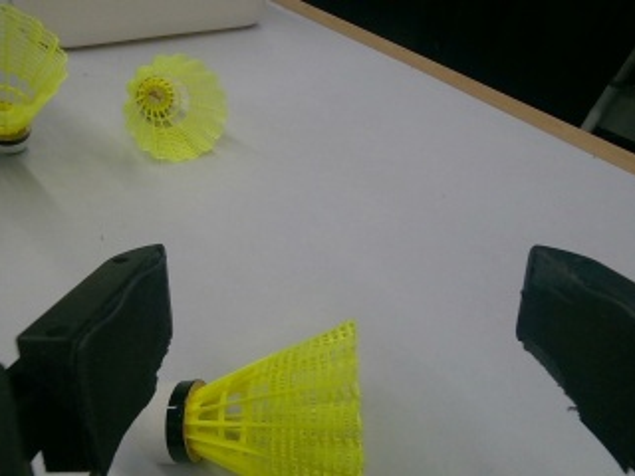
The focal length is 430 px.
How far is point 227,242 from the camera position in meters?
0.23

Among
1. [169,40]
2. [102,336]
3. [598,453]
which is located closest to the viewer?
[102,336]

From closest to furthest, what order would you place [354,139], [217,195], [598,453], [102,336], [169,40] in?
1. [102,336]
2. [598,453]
3. [217,195]
4. [354,139]
5. [169,40]

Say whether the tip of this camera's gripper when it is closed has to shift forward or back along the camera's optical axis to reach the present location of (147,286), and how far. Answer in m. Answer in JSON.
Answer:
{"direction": "back", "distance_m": 0.031}

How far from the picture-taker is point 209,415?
5.30 inches

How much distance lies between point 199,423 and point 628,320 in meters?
0.12

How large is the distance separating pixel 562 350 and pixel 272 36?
461 mm

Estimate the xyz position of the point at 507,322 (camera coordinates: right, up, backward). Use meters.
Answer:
(0.099, -0.044, -0.227)

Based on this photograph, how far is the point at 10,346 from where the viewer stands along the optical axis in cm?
17.1

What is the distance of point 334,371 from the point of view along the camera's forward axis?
12.3 cm

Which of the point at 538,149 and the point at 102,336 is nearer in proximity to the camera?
the point at 102,336

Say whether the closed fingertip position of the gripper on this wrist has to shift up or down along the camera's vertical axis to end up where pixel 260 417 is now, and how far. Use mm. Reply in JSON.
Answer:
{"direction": "down", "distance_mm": 44}

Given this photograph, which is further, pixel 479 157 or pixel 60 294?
pixel 479 157

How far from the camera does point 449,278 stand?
24.3cm

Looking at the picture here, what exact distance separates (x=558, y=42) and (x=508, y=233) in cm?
146.8

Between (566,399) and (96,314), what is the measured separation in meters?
0.21

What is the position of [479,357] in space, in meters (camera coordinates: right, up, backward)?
(0.077, -0.058, -0.208)

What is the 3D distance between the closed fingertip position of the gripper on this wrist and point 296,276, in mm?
114

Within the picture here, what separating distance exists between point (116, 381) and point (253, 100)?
318mm

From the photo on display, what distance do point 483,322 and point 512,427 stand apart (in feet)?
0.18

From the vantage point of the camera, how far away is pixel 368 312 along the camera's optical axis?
0.21 metres

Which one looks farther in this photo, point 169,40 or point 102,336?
point 169,40

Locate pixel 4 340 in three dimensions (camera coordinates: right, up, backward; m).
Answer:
(-0.129, -0.042, -0.172)

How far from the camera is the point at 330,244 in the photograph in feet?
0.81

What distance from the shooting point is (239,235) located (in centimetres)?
23.9

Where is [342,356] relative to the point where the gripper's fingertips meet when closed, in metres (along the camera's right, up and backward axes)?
(0.001, -0.026, -0.013)

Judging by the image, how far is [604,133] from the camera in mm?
1490
